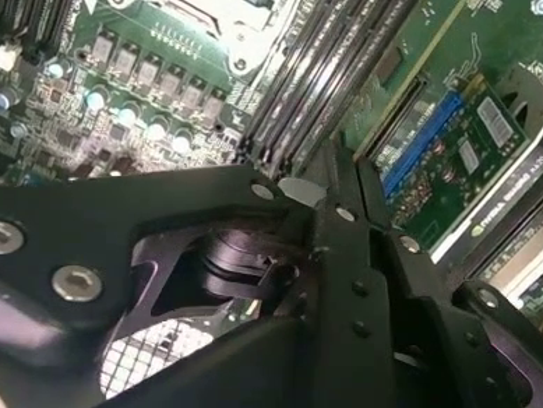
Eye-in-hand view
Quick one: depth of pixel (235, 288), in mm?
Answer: The camera is 114 mm from pixel (235, 288).
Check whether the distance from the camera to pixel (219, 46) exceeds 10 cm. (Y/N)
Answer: Y
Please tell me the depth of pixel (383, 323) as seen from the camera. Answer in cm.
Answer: Close to 9.0 cm.
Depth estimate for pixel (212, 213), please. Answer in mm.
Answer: Roughly 104 mm.
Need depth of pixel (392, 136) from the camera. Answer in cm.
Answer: Its depth is about 25.0 cm.
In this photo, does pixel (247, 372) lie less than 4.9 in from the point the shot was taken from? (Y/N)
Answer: Y
